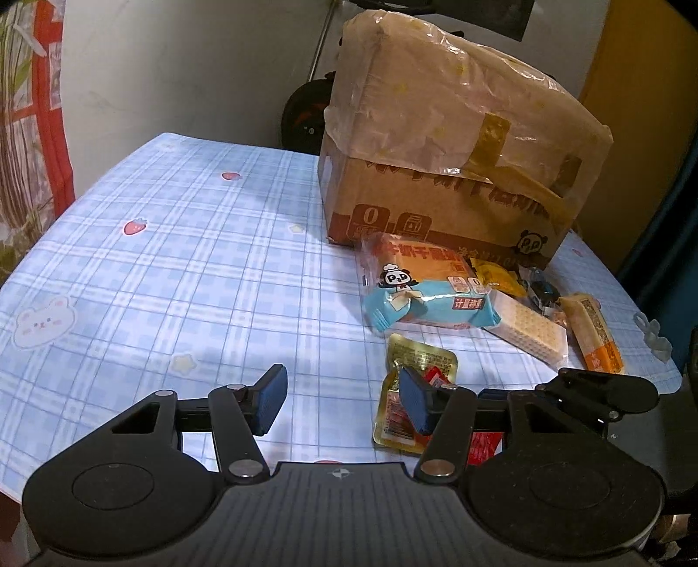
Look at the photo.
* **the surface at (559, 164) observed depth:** 26 cm.
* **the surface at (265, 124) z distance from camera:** 133 cm.
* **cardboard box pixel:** (441, 188)
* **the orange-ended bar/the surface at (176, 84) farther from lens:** The surface at (176, 84).
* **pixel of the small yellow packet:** (497, 273)
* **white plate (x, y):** White plate not visible.
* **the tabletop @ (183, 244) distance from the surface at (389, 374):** 21 cm.
